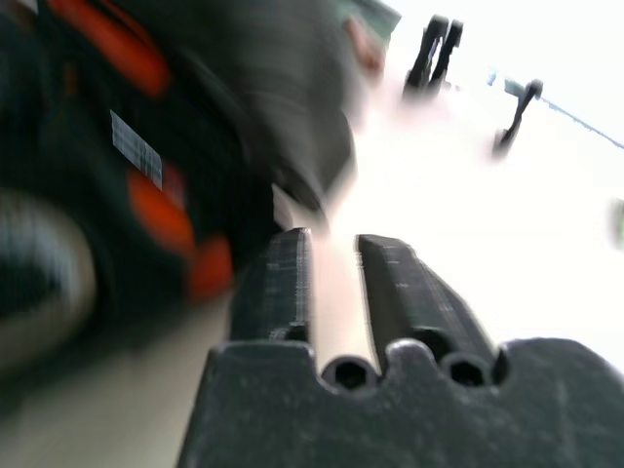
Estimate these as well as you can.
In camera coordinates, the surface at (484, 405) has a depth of 5 cm.
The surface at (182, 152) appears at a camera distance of 15 cm.
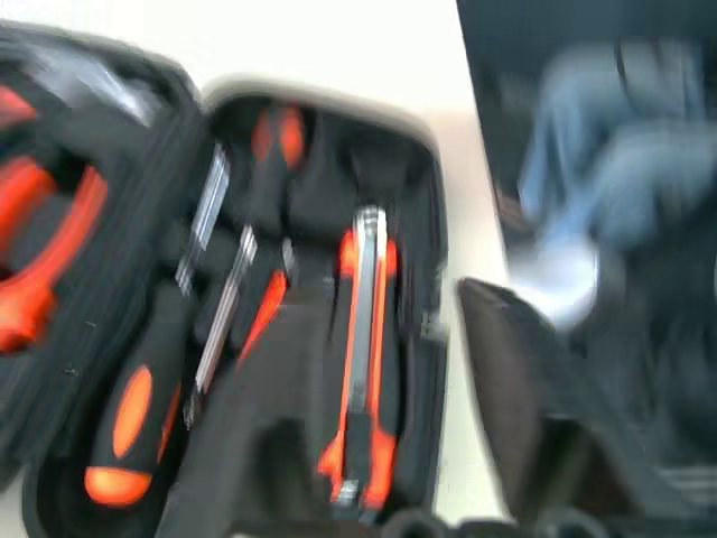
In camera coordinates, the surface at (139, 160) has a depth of 22 cm.
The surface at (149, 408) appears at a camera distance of 16 cm.
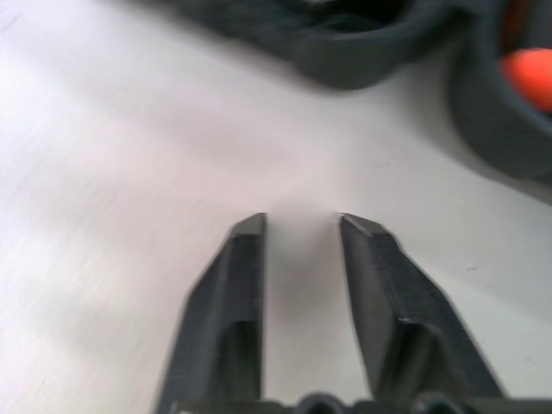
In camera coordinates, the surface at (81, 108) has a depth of 11 cm.
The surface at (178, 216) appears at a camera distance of 10 cm.
